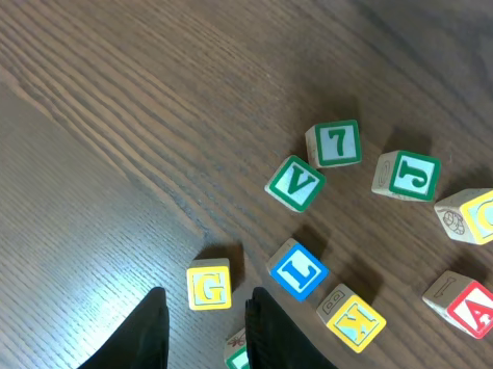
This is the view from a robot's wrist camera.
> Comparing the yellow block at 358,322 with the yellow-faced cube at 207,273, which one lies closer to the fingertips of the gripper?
The yellow-faced cube.
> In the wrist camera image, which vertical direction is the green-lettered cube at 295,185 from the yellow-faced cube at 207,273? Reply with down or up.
Up.
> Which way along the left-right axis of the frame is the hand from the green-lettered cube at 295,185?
Left.
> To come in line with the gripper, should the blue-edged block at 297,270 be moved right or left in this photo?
Left.
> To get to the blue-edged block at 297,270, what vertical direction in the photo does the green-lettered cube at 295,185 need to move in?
Down.
